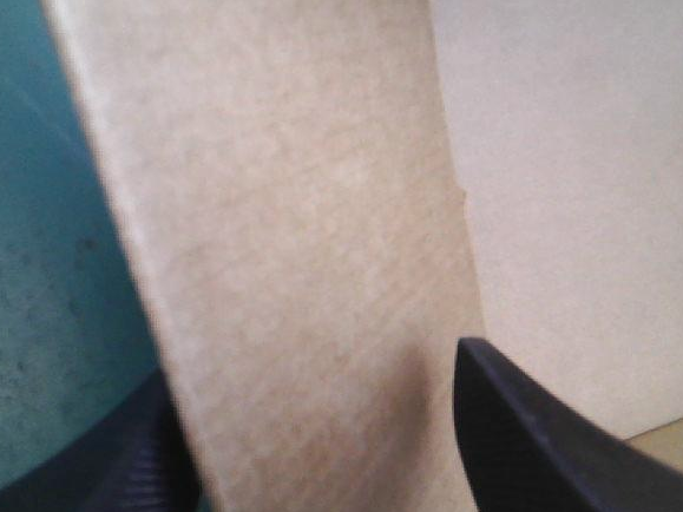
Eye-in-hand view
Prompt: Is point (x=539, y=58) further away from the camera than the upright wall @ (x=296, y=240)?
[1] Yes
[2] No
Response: [1]

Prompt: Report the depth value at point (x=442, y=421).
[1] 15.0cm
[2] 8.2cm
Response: [1]

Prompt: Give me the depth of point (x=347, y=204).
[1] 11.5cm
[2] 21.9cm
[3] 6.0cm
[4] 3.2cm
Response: [1]

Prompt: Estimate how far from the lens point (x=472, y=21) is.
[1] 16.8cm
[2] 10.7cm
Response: [1]

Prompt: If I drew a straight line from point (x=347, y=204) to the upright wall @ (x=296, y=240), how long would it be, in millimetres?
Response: 19mm.

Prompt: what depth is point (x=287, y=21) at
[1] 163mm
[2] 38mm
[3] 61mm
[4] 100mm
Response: [4]

